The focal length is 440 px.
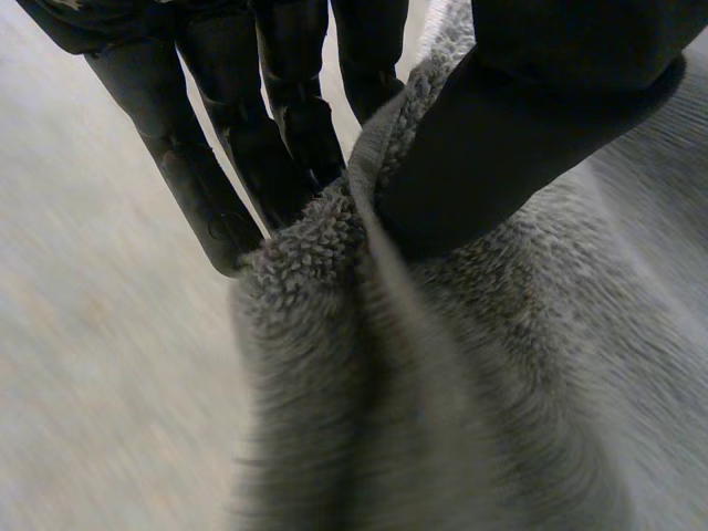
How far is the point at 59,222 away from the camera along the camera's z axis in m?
0.57

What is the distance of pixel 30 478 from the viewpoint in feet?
1.71

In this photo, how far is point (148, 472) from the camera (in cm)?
56.0

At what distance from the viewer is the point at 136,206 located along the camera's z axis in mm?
602

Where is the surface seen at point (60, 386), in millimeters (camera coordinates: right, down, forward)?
(-373, 149, 545)

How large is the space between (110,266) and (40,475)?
0.27 m

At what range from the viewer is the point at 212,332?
0.61 metres

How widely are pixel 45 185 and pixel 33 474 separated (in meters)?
0.36

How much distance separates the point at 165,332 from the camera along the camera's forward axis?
59.0 cm

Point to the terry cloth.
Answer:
(443, 387)

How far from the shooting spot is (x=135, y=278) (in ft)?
1.93

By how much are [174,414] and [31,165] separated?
1.250 ft

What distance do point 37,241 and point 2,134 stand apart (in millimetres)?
149

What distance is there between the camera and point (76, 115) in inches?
23.41

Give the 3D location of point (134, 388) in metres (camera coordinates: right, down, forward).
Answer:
(-0.291, 0.158, 0.569)
